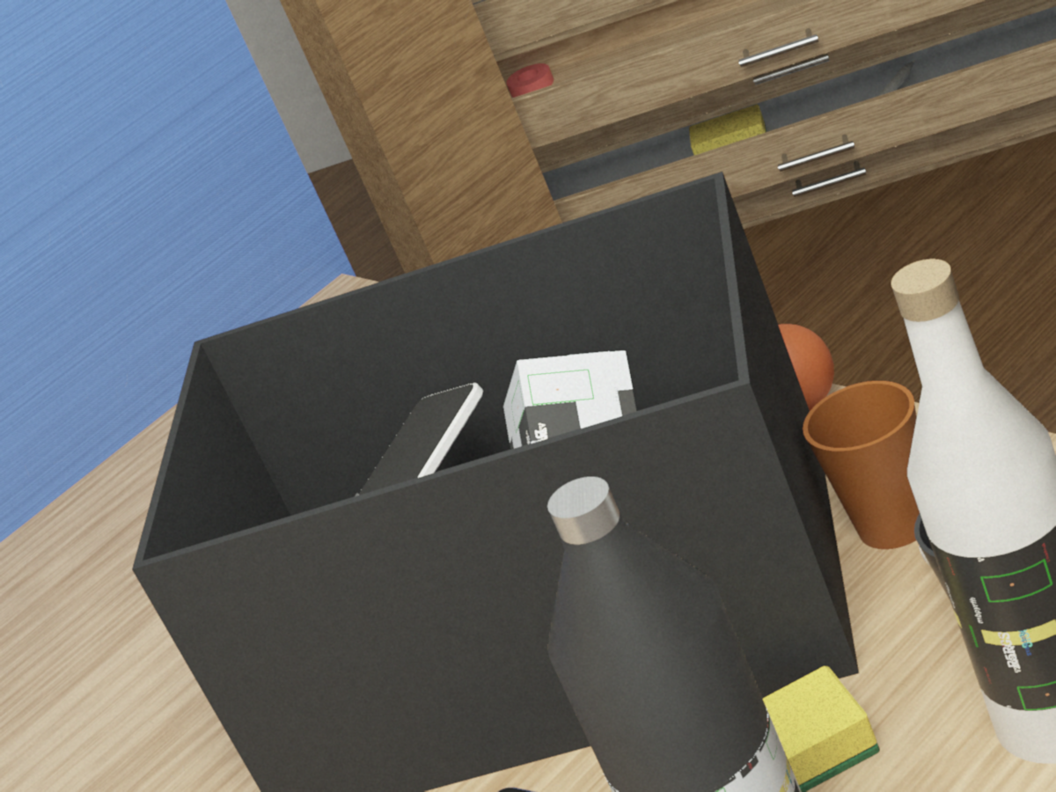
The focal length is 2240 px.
Between the cup at (871,465) and the bottle at (986,512), which is further from where the shot was taken?

the cup

Find the distance between the surface at (671,394) and the camera. Give it in m. Roughly is fine.

1.5 meters

Compute the depth of the surface at (484,514) in camera coordinates. Give it in m. Roughly is fine.

1.3 meters

Between the bottle at (986,512) and the surface at (602,667), how far is it (m)? Roughly is fine.

0.2 meters

What is the depth value of the surface at (602,667) (m)? Roughly is fine.

1.1 meters

Which lies at a shorter distance from the camera: the surface at (538,628) or the surface at (1011,539)?

the surface at (1011,539)

Give me the depth of the surface at (719,455). Give it in m. Roughly is fine.

1.3 meters

Give the depth of the surface at (781,618) relative to the camera. Give it in m. Roughly is fine.

1.3 meters

